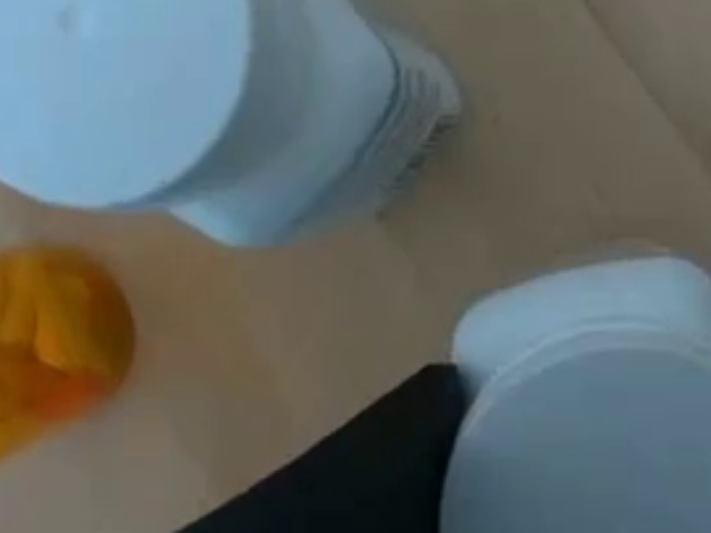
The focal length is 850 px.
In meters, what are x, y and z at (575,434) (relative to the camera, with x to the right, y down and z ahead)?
(0.022, 0.017, 0.083)

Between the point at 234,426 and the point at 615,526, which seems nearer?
the point at 615,526

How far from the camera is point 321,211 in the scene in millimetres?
124

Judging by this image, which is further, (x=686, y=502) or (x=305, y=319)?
(x=305, y=319)

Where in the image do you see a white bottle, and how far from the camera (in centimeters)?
(620, 494), 8.2 centimeters

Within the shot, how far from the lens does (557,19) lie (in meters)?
0.161

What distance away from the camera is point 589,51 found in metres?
0.160

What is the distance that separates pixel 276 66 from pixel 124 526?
139 millimetres

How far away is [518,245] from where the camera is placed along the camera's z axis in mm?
169

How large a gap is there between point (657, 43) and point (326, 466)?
15.7 centimetres

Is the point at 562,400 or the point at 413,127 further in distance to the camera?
the point at 413,127

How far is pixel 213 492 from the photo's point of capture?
19.7cm

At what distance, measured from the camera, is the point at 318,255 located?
0.597 feet

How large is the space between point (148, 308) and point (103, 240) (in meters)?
0.017

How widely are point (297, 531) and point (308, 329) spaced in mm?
119

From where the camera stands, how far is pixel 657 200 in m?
0.159

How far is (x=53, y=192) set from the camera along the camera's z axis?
0.331 feet

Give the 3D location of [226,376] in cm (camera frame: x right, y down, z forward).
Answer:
(-2.6, 2.4, 19.2)
